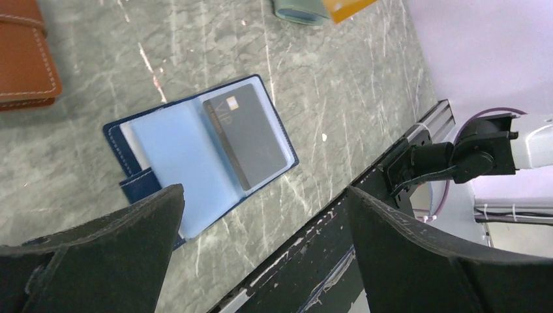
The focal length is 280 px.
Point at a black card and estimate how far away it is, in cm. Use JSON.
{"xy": [235, 110], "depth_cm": 25.0}
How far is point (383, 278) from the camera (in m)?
0.098
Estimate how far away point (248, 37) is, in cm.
29.5
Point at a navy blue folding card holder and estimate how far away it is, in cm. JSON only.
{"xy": [206, 143], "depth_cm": 23.0}
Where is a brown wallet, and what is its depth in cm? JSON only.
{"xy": [29, 79], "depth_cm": 15.3}
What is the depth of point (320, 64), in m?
0.369
